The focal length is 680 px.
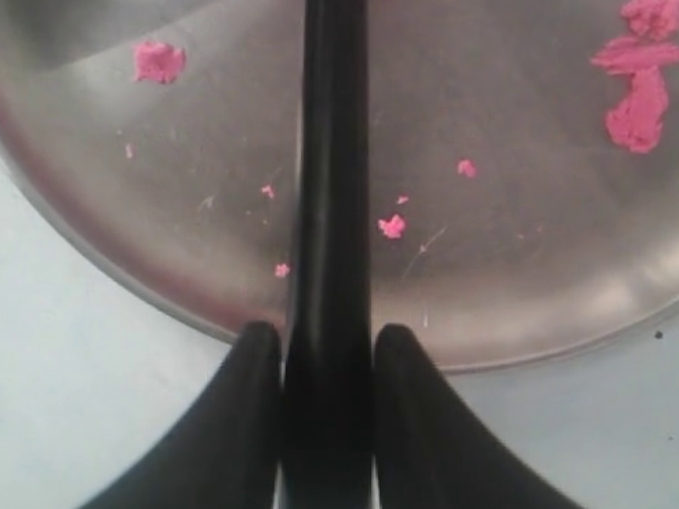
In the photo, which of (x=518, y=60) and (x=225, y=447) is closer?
(x=225, y=447)

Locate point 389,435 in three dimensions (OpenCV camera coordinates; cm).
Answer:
(0.6, 2.2, 8.4)

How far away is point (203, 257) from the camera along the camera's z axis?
18.5 cm

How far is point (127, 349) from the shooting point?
0.659 feet

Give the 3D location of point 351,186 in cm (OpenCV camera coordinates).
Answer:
(0.2, -1.2, 12.1)

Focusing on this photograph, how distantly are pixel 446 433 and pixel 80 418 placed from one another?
149 millimetres

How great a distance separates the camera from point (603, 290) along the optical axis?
7.22 inches

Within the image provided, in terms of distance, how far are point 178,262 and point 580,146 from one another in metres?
0.113

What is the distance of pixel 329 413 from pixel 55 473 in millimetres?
132

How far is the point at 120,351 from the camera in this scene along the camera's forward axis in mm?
201

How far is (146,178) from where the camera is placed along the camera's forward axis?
0.185m

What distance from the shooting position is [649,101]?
0.182 meters

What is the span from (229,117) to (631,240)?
0.113 meters

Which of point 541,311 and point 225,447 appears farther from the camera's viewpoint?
point 541,311

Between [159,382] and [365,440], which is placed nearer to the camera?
[365,440]

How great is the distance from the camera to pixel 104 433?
202mm

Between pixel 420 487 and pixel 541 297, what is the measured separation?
115 mm

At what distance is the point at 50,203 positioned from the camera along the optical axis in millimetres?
179

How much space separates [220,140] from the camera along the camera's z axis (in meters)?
0.184

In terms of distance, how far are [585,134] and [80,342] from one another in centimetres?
15.4

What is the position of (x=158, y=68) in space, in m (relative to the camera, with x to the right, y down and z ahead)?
(-0.050, -0.051, 0.185)
